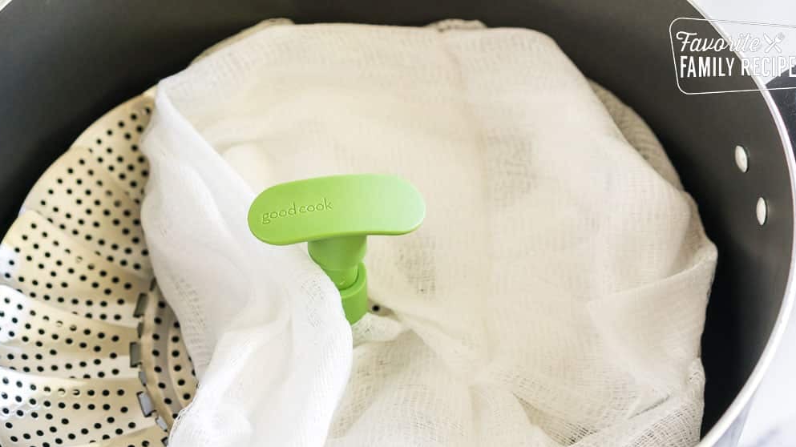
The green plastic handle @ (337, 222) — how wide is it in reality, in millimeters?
Roughly 49 millimeters
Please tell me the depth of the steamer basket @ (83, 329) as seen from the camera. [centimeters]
Roughly 52.4 centimeters
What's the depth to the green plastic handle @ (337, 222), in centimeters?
Roughly 45.1 centimeters
